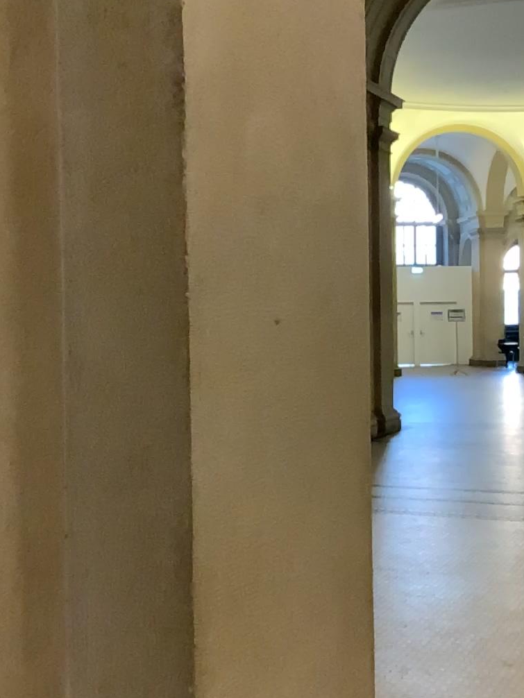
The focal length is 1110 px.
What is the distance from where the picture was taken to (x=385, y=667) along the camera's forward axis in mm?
4950

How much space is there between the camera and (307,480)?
1.72 m

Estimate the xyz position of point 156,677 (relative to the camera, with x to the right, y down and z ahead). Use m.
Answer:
(-0.13, 0.42, 1.42)

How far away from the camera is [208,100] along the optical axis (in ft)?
4.68

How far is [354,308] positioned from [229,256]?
43 cm

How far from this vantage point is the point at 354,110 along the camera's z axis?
184cm

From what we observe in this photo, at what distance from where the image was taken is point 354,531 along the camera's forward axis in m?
1.90

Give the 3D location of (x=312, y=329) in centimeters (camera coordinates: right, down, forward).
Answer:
(8, -3, 172)

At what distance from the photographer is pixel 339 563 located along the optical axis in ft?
6.11

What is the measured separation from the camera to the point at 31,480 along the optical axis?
4.59ft

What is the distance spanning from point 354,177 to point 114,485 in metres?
0.72

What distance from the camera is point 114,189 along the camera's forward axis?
1.39m

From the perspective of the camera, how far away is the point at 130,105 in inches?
54.7

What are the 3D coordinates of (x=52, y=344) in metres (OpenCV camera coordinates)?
(-0.26, -0.01, 1.42)
